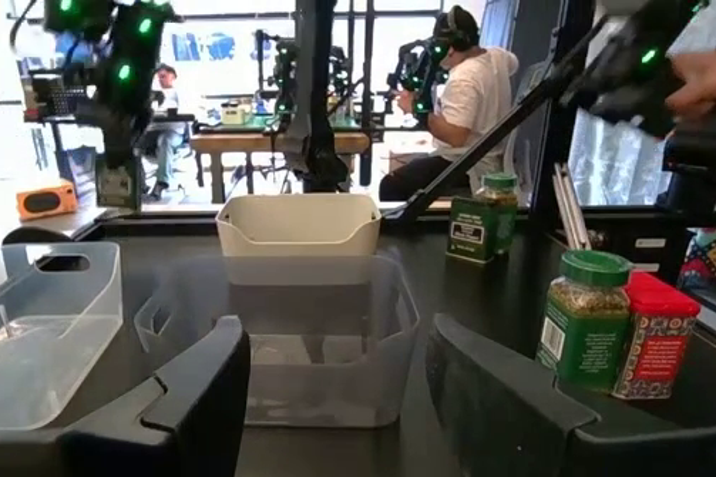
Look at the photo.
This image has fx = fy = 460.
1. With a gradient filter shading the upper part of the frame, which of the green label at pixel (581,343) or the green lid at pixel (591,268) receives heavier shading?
the green lid
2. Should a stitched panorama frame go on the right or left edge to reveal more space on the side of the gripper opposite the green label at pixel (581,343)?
left
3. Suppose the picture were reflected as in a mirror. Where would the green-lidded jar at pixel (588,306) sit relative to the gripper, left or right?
left
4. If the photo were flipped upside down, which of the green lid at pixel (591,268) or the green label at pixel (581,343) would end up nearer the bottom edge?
the green lid
